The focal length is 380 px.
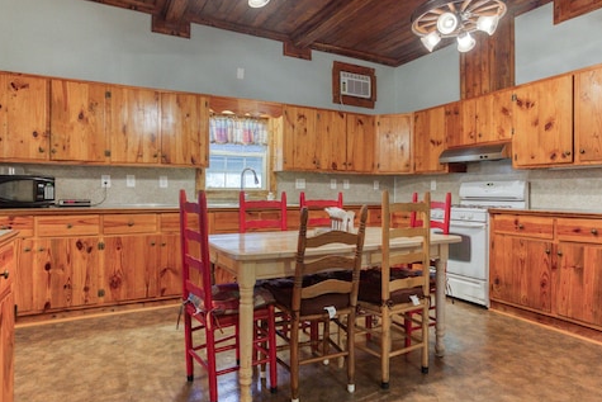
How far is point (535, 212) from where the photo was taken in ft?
10.8

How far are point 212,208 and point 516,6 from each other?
3.77 meters

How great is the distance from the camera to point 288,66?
4.86 meters

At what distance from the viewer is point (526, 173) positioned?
3934 mm

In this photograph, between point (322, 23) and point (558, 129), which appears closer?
point (558, 129)

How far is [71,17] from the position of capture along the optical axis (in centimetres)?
373

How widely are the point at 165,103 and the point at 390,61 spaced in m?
3.31

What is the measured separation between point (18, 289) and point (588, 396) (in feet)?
13.1

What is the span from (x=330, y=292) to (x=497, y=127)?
2942mm

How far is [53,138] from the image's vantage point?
3.45 m

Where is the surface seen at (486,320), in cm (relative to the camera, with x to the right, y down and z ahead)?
(160, 103, 336)

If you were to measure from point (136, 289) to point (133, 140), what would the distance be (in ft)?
4.74

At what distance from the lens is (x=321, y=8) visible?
4.01m

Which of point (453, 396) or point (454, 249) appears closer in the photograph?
point (453, 396)

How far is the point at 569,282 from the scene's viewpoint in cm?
307

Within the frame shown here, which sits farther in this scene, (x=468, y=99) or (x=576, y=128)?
(x=468, y=99)

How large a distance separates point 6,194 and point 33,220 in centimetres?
30

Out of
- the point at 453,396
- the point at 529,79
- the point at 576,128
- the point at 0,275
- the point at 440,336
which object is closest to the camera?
the point at 0,275

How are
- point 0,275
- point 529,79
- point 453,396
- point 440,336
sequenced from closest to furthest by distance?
point 0,275 → point 453,396 → point 440,336 → point 529,79

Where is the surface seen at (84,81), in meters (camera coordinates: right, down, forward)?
(-2.03, -1.12, 3.53)

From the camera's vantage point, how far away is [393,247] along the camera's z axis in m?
2.26

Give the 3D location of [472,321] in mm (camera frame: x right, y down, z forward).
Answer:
(1462, 1027, 3323)

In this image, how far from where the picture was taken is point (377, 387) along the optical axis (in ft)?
7.23
